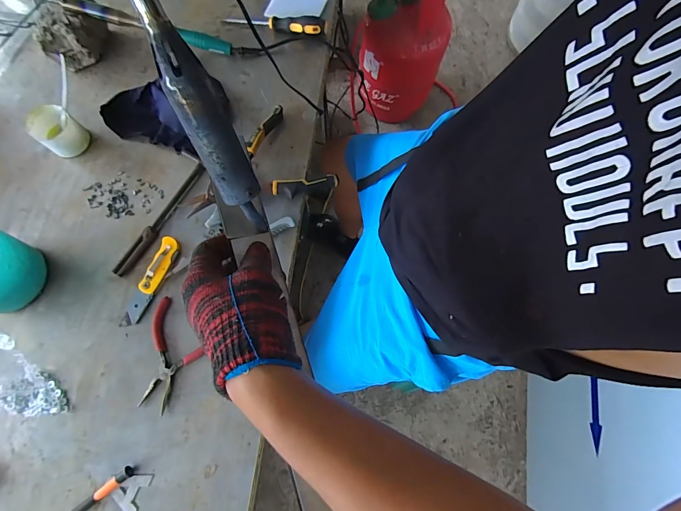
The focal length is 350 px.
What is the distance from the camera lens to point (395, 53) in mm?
1138

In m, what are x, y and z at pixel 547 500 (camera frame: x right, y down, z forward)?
(0.574, 0.679, 0.980)

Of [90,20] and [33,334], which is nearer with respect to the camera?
[33,334]

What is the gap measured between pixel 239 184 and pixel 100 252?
16.06 inches

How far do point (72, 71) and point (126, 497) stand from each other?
2.311 ft

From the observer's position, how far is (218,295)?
0.824ft

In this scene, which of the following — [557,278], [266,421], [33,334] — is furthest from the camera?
[33,334]

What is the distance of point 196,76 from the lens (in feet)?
0.768

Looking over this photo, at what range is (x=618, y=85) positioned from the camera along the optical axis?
215mm

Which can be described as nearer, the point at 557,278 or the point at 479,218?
the point at 557,278

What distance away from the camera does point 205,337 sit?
0.247m

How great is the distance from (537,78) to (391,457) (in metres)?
0.312

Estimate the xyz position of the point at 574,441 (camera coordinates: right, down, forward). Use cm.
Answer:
(62.9, 50.1, 95.0)

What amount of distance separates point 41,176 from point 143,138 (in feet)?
0.582

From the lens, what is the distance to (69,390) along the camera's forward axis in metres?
0.501

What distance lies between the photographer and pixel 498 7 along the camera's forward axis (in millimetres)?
1708

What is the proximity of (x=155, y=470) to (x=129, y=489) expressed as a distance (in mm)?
38

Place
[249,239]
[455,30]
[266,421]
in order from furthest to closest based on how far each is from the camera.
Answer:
[455,30], [249,239], [266,421]

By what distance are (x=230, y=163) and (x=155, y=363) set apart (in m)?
0.368

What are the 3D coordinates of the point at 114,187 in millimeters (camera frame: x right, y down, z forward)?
(-374, -112, 584)

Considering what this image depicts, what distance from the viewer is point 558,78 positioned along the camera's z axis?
0.889ft

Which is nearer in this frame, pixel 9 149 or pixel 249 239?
pixel 249 239

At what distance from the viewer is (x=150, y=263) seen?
21.09 inches
